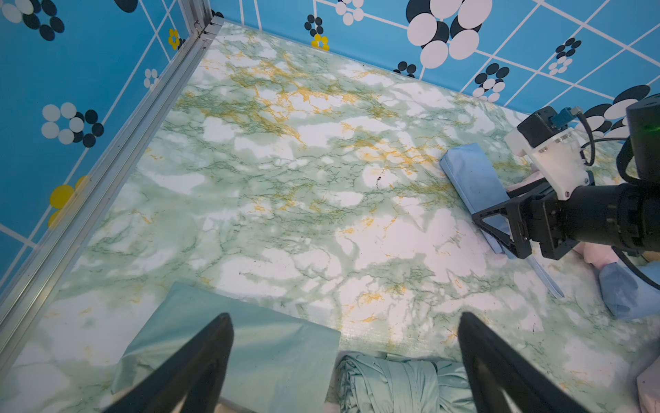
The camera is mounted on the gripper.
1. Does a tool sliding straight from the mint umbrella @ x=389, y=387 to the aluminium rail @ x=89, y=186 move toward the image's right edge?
No.
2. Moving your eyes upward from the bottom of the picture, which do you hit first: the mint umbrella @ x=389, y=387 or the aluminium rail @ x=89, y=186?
The mint umbrella.
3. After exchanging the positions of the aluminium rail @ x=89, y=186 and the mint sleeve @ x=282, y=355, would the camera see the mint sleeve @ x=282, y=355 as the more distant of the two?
Yes.
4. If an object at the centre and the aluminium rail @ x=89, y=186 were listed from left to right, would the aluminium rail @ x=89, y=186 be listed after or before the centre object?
Before.
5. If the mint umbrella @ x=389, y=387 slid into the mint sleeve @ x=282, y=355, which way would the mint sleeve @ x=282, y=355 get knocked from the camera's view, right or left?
Left.
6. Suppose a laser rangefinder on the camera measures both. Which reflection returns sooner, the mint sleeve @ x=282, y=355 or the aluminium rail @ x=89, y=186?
The mint sleeve.
